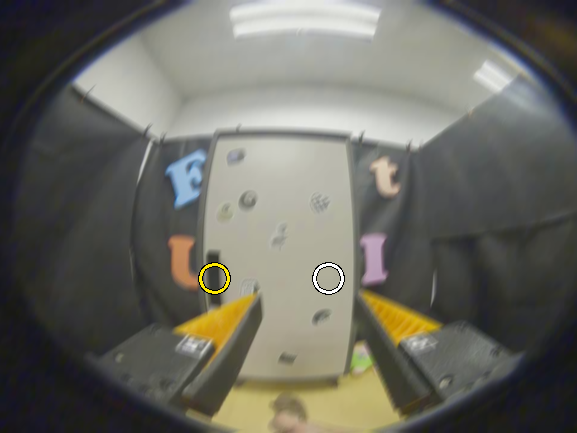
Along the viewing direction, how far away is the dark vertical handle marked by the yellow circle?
0.399 m

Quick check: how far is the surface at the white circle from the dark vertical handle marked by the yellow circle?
0.257 m

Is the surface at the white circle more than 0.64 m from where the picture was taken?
Nope

